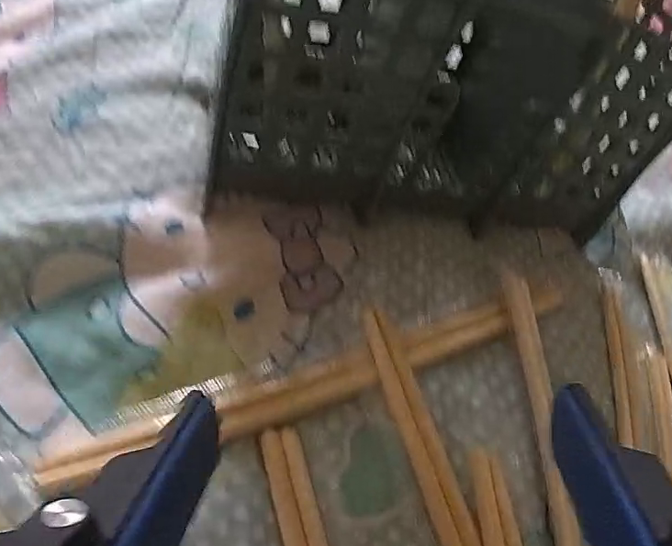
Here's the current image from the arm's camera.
[request] what is distance of the spot at pixel <95, 430> to the camera
Answer in cm.
[reply] About 13.5 cm.
[request] what is distance of the spot at pixel <169, 329> to the camera
Answer in cm.
[reply] About 15.8 cm.
[request] what is distance of the spot at pixel <316, 206> to the camera
Answer in cm.
[reply] About 20.3 cm.
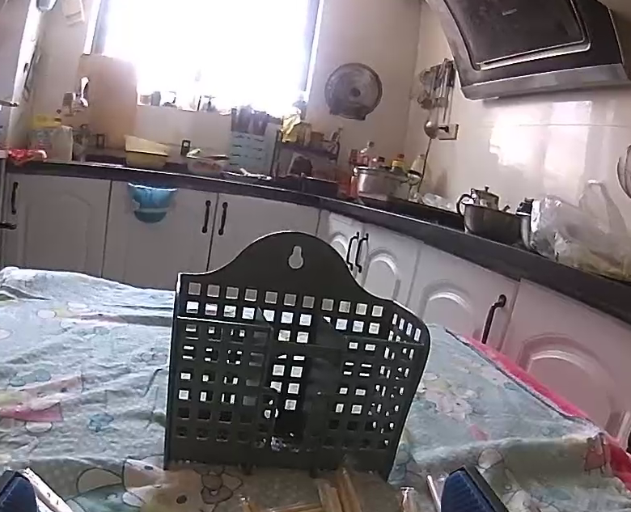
[request] what is distance of the spot at pixel <426, 14> to the camera
Answer in cm.
[reply] About 249.3 cm.
[request] what is distance of the spot at pixel <317, 81> to the camera
Answer in cm.
[reply] About 247.1 cm.
[request] what is distance of the spot at pixel <28, 122> to the camera
Answer in cm.
[reply] About 203.2 cm.
